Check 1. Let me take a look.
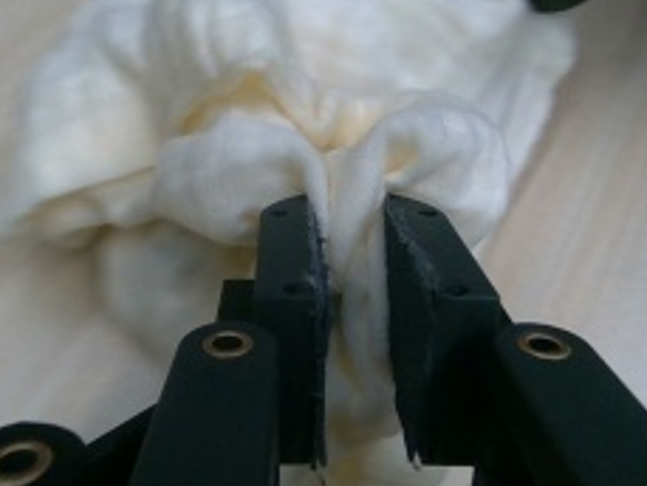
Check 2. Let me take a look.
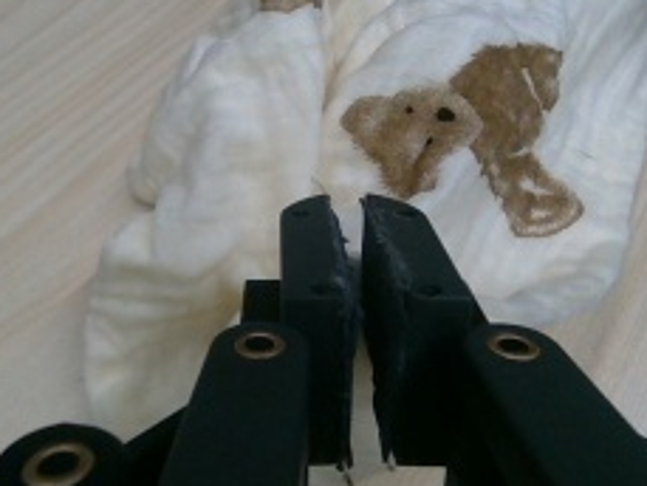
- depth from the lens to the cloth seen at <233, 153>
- 5.7 inches
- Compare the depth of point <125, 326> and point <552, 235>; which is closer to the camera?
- point <125, 326>
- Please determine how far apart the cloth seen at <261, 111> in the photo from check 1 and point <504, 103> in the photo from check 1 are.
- 3.4 inches
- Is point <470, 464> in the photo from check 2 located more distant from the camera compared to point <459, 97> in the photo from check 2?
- no
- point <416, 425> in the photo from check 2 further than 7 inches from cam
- no
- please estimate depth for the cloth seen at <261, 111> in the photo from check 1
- 4.7 inches
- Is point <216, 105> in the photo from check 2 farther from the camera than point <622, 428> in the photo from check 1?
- yes
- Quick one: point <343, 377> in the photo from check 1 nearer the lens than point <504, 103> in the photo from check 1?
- yes
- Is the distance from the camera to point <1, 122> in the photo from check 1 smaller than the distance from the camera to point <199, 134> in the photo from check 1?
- no
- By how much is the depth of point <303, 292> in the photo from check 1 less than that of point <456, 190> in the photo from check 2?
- 3.4 inches
